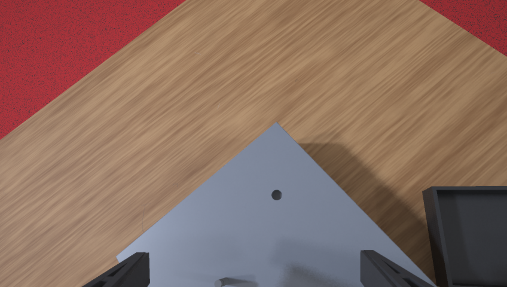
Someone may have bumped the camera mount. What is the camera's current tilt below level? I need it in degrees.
68

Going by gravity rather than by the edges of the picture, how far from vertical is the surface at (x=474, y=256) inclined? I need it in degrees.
90

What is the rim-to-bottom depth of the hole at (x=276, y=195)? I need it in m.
0.006

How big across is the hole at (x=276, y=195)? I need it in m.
0.007

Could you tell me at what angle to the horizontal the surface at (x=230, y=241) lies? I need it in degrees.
0

